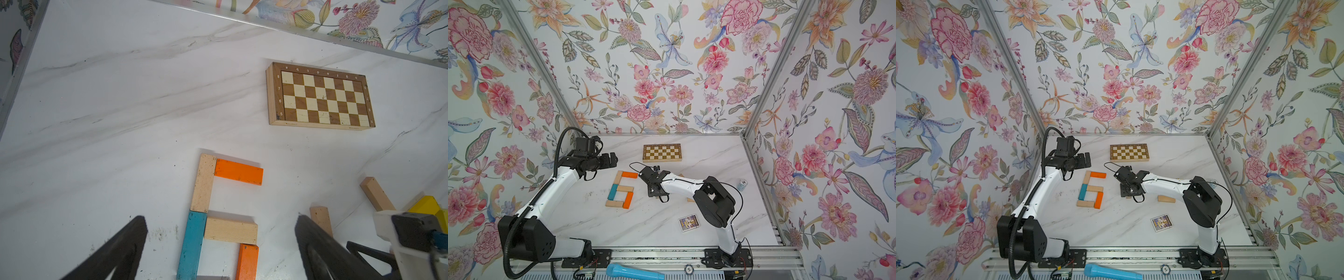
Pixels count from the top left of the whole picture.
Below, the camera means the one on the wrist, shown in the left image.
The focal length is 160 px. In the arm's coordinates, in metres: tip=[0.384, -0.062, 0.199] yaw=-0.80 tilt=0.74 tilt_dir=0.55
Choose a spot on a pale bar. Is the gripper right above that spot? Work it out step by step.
Pale bar: at (230, 230)
Spot straight below the gripper: (202, 196)
Error right in the image ≈ 0.047 m
Error up in the image ≈ -0.052 m
Image right, in the arm's axes = (cos(yaw), sin(yaw)) = (cos(-0.80), sin(-0.80)) = (0.697, -0.717)
Image up, in the arm's axes = (-sin(yaw), cos(yaw)) = (0.717, 0.697)
Move = error right · image right + error up · image up = 0.047 · (0.697, -0.717) + (-0.052) · (0.717, 0.697) = (-0.005, -0.070) m
New position = tip + move = (0.384, -0.062) + (-0.005, -0.070) = (0.379, -0.132) m
Length of the move = √((-0.005)² + (-0.070)²) = 0.070 m
Lined up (within 0.02 m)? 0.070 ≥ 0.02, so no
